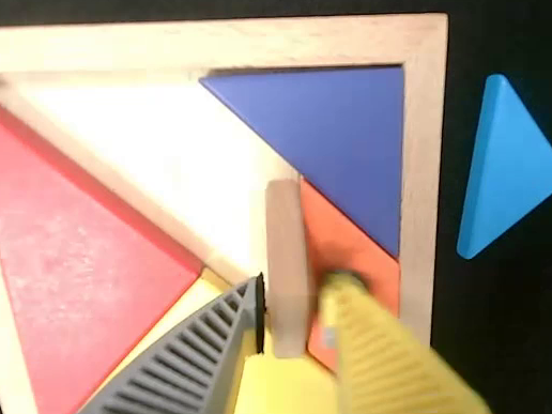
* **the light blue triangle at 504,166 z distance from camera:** 11.6 centimetres
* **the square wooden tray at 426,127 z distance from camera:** 11.3 centimetres
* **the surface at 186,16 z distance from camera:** 10.8 centimetres
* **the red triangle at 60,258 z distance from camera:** 12.0 centimetres
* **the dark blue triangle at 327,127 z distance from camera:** 11.3 centimetres
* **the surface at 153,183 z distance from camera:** 12.1 centimetres
